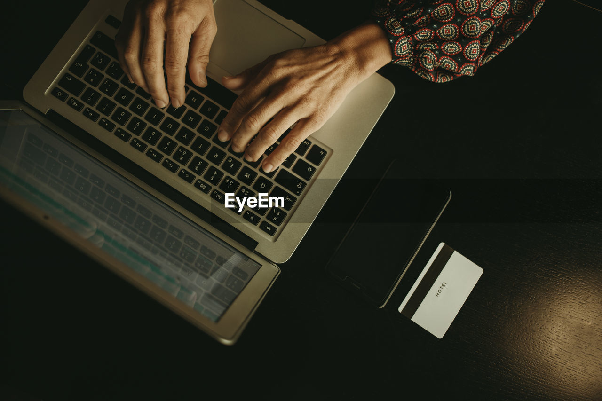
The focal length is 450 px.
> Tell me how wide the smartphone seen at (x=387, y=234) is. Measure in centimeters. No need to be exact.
7 centimetres
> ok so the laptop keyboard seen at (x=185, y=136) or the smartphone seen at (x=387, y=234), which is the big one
the laptop keyboard
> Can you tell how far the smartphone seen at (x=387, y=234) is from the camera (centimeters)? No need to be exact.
48 centimetres
